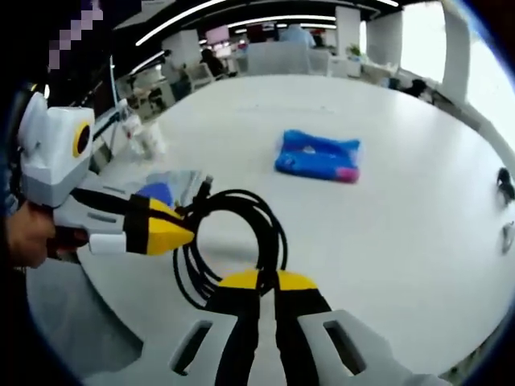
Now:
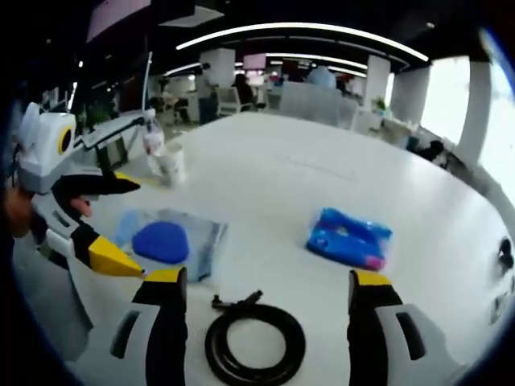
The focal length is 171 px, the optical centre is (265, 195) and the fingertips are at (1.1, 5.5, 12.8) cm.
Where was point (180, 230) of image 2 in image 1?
[164, 186]
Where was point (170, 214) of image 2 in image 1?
[156, 176]
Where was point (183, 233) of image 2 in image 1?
[167, 187]
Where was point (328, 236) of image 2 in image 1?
[295, 156]
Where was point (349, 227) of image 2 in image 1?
[315, 145]
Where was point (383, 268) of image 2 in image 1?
[358, 179]
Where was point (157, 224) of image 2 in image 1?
[146, 188]
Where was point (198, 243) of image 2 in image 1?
[180, 191]
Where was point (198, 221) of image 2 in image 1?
[179, 174]
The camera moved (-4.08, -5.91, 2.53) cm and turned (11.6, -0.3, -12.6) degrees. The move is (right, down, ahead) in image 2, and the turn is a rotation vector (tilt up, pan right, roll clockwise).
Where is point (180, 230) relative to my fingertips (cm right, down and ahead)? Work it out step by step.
Match in image 1: (164, 186)
Lens distortion: too large to triangulate
Depth ≈ 24.8 cm
Right of the camera ≈ -13.6 cm
Down from the camera ≈ 5.6 cm
From the fingertips = (right, down, depth) - fingertips = (-13.6, 5.6, 24.8) - (1.1, 5.5, 12.8) = (-14.7, 0.1, 12.0) cm
Is that point where the fingertips would close? no
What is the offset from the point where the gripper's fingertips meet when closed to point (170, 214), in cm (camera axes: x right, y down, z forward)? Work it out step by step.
Match in image 1: (156, 176)
Lens distortion: too large to triangulate
Depth ≈ 27.1 cm
Right of the camera ≈ -16.8 cm
Down from the camera ≈ 3.3 cm
From the fingertips = (right, down, depth) - fingertips = (-16.8, 3.3, 27.1) - (1.1, 5.5, 12.8) = (-17.9, -2.2, 14.3) cm
Is that point where the fingertips would close? no
